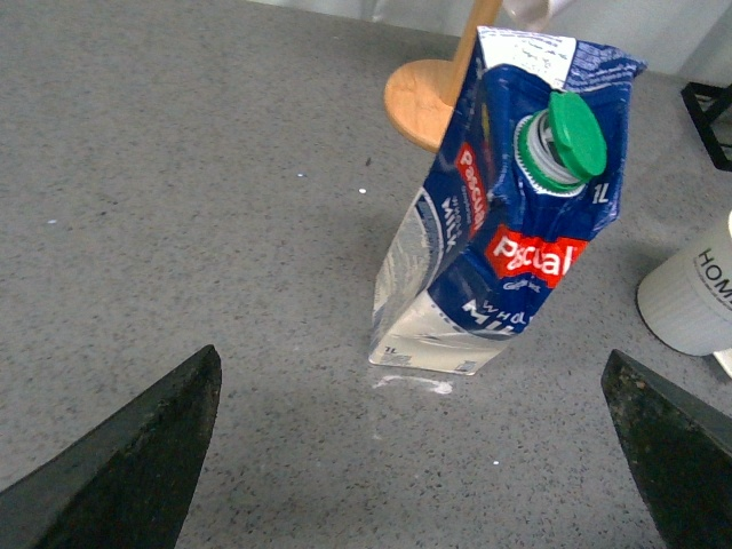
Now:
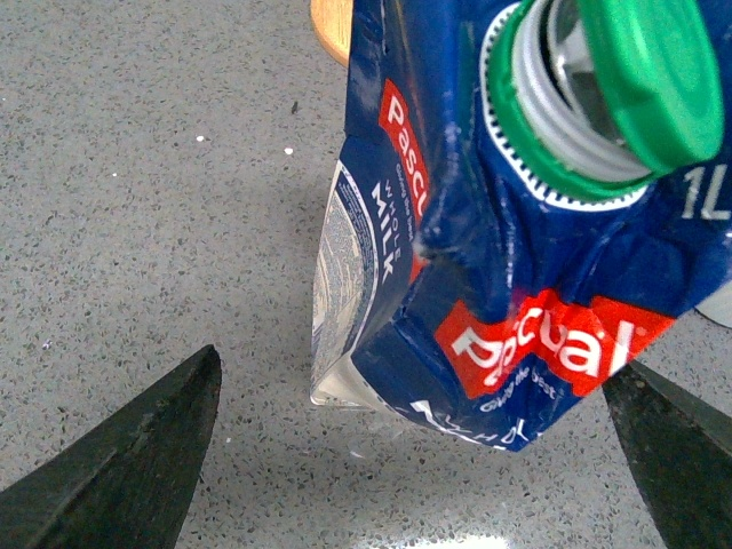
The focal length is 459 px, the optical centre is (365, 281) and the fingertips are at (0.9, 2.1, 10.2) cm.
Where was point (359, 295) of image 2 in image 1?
[426, 268]
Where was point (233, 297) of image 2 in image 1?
[318, 284]
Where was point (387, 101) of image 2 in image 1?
[462, 153]
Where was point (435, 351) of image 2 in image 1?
[483, 263]
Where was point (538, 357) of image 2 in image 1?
[532, 273]
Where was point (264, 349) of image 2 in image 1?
[338, 322]
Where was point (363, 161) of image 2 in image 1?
[439, 187]
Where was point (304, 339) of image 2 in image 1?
[367, 318]
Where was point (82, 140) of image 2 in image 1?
[219, 166]
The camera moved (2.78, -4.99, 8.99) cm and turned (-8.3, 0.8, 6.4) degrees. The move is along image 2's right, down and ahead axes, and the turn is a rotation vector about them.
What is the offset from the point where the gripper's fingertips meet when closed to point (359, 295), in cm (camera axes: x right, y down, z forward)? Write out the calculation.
Same point in image 1: (426, 268)
Lens distortion: small
Corrected for the turn = (426, 268) rotated by (8.3, -0.8, -6.4) degrees = (415, 194)
Shift in y = 194 - 295 = -101 px
Pixels from centre = 194 - 281 = -87 px
Depth = (focal length × move down - pixels from centre × move ahead) / shift = (459 × (-4.99) - (-87) × 8.99) / (-101) = (-2290.41 - (-782.13)) / (-101) = -1508.28 / (-101) = 14.9 cm
Right of the camera = (x - centre x) × depth / focal length = (359 - 365) × 14.9 / 459 = -0.2 cm
Down from the camera = (y - centre y) × depth / focal length = (295 - 281) × 14.9 / 459 = 0.5 cm
From the fingertips = (right, down, depth) - fingertips = (-0.2, 0.5, 14.9) - (0.9, 2.1, 10.2) = (-1.1, -1.6, 4.7) cm
If I closed now, would that point be between the fingertips? no
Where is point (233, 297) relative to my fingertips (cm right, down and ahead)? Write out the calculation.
Same point in image 1: (318, 284)
Lens distortion: small
Corrected for the turn = (318, 284) rotated by (8.3, -0.8, -6.4) degrees = (308, 223)
Shift in x = 308 - 233 = 75 px
Pixels from centre = 308 - 365 = -57 px
Depth = (focal length × move right - pixels from centre × move ahead) / shift = (459 × 2.78 - (-57) × 8.99) / 75 = (1276.02 - (-512.43)) / 75 = 1788.45 / 75 = 23.8 cm
Right of the camera = (x - centre x) × depth / focal length = (233 - 365) × 23.8 / 459 = -6.8 cm
Down from the camera = (y - centre y) × depth / focal length = (297 - 281) × 23.8 / 459 = 0.8 cm
From the fingertips = (right, down, depth) - fingertips = (-6.8, 0.8, 23.8) - (0.9, 2.1, 10.2) = (-7.7, -1.3, 13.6) cm
If I closed now, would that point be between the fingertips? no
